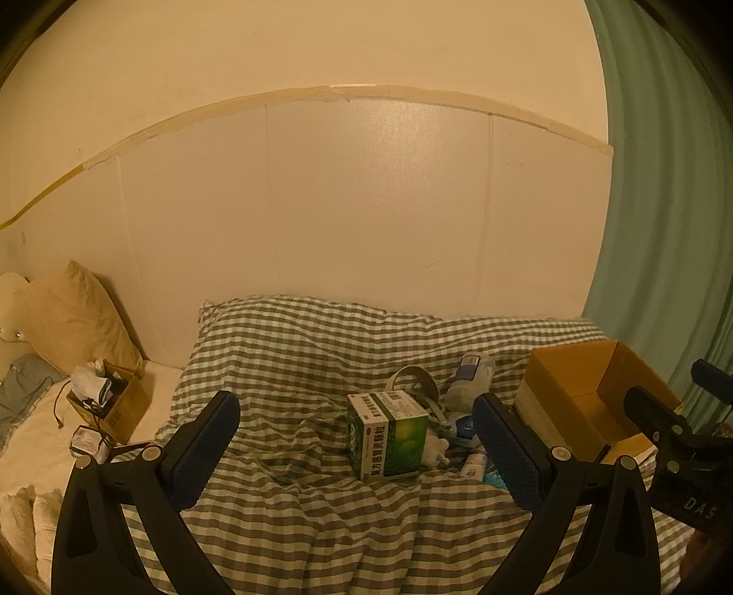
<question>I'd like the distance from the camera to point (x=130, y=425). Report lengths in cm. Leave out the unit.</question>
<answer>43.6</answer>
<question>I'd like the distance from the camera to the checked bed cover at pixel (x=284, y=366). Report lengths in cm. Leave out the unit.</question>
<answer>42.5</answer>
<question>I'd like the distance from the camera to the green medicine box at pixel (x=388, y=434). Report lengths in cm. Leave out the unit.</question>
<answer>27.5</answer>
